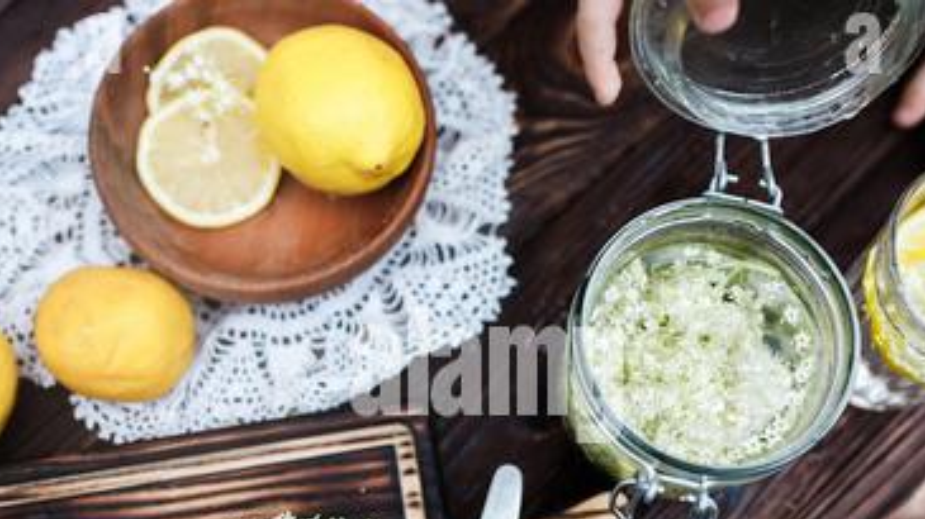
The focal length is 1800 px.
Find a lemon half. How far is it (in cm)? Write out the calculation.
Location: (206, 160)
Edge pixels: (148, 120), (267, 206)
Size in pixels = √((267 - 148)² + (206 - 120)²) = 147 px
Actual size ≈ 6.4 cm
Distance = focal length × actual size / size in pixels = 1800 × 6.4 / 147 = 78.4 cm
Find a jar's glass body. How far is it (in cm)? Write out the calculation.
Location: (652, 254)
Edge pixels: (599, 467), (807, 236)
Size in pixels = √((807 - 599)² + (467 - 236)²) = 311 px
Actual size ≈ 12.2 cm
Distance = focal length × actual size / size in pixels = 1800 × 12.2 / 311 = 70.6 cm
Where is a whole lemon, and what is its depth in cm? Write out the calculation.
Location: (340, 110)
Edge pixels: (277, 46), (401, 173)
Size in pixels = √((401 - 277)² + (173 - 46)²) = 177 px
Actual size ≈ 7.3 cm
Distance = focal length × actual size / size in pixels = 1800 × 7.3 / 177 = 74.2 cm
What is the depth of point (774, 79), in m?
0.761
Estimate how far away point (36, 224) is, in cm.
78.9
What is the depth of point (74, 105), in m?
0.798
